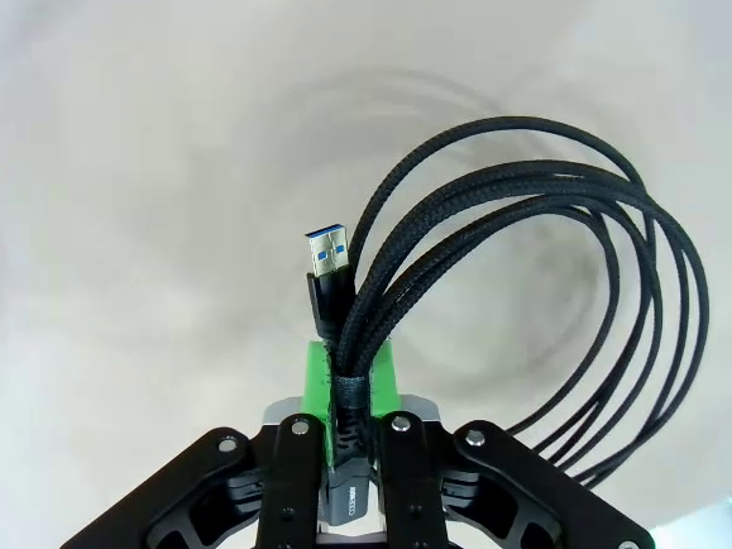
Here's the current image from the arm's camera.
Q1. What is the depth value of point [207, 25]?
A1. Depth: 15.4 centimetres.

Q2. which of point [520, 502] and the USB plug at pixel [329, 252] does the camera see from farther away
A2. The USB plug at pixel [329, 252] is the more distant one.

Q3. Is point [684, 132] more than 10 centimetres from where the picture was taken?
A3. yep

